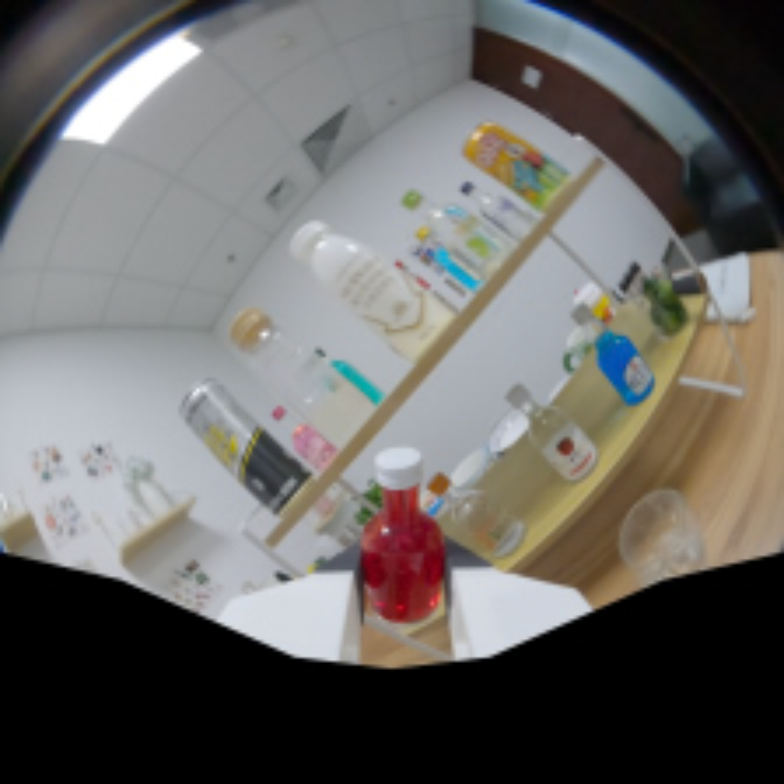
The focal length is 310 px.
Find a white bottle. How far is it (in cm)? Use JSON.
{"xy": [383, 295], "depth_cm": 21.5}
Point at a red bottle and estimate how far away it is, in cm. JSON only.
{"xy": [404, 551], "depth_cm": 9.6}
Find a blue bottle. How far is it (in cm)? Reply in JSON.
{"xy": [617, 358], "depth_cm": 19.6}
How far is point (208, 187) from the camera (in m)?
1.159
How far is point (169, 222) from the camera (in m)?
1.112
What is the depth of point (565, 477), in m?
0.223
